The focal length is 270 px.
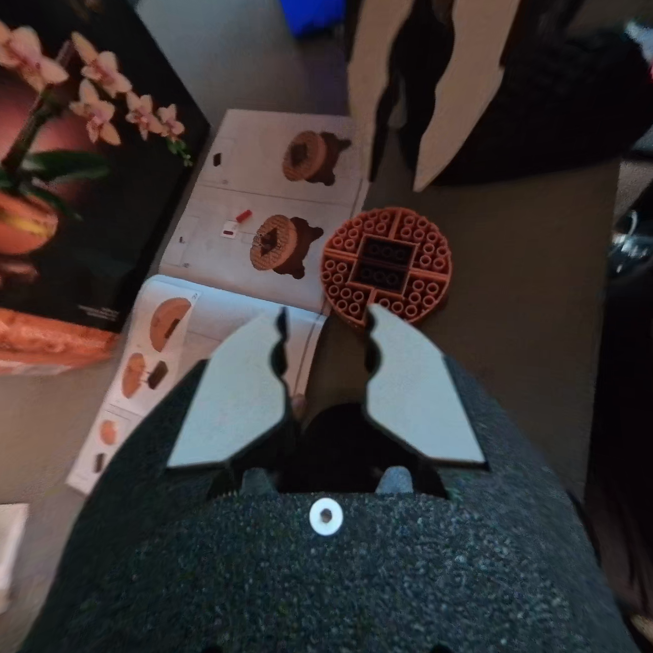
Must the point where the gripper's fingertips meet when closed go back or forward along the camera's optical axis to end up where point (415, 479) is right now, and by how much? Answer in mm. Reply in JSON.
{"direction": "back", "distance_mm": 79}

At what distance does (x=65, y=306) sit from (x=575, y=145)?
1.323ft

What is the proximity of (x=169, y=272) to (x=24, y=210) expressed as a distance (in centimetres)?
10.1

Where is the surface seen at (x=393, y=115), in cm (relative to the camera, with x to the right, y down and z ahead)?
(6.0, -18.8, 24.4)

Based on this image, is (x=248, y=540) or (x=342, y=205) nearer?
(x=248, y=540)

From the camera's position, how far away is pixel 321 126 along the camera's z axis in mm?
271

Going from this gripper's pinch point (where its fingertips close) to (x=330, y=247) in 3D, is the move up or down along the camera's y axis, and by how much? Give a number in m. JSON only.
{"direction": "up", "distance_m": 0.045}

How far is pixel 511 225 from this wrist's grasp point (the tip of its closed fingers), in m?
0.177

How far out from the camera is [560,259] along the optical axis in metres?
0.204

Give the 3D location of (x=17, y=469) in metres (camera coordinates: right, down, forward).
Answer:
(-0.275, 0.127, 0.244)

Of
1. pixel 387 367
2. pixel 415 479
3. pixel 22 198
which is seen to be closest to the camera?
pixel 415 479

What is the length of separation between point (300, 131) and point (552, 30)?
0.210 metres

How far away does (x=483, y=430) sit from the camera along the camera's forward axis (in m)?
0.069

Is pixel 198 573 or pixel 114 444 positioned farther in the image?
pixel 114 444

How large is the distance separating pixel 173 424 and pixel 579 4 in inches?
12.59

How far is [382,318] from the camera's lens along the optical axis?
0.371 feet

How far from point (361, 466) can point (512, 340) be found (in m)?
0.140

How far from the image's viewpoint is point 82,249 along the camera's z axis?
0.694 feet

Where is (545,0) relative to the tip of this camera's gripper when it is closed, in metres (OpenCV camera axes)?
(0.085, -0.118, -0.037)

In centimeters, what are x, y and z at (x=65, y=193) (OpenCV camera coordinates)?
(-18.4, -9.4, 19.3)

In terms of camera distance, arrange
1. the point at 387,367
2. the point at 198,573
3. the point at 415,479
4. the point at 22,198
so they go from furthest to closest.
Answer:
the point at 22,198 → the point at 387,367 → the point at 415,479 → the point at 198,573

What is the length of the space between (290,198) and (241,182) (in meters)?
0.058

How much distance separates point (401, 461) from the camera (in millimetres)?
67

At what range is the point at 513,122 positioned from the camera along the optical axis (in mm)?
213

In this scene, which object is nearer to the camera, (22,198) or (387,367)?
(387,367)

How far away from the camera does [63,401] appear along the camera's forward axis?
0.828 ft

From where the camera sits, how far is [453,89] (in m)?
0.125
